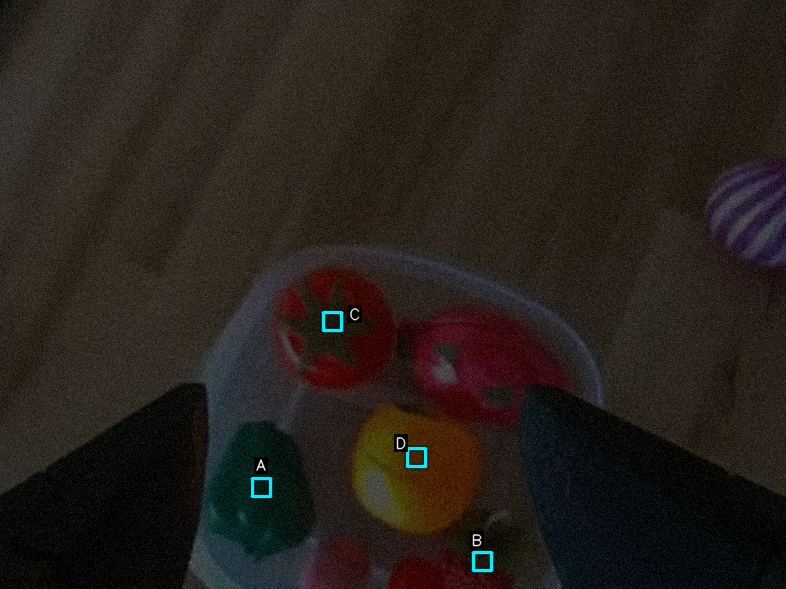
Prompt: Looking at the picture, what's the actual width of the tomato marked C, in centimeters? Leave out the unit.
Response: 5.0

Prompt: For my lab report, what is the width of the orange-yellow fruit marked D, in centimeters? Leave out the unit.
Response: 5.1

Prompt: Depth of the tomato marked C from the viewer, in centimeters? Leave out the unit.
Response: 29.1

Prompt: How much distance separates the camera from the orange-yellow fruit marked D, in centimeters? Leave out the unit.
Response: 27.1

